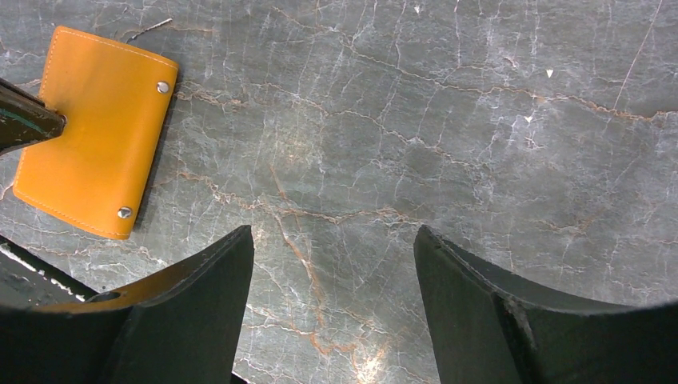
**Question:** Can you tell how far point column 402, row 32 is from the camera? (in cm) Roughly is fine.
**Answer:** 18

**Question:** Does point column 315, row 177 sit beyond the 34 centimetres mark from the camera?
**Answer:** no

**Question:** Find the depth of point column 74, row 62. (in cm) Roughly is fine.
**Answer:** 19

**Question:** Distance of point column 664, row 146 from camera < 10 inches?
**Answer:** yes

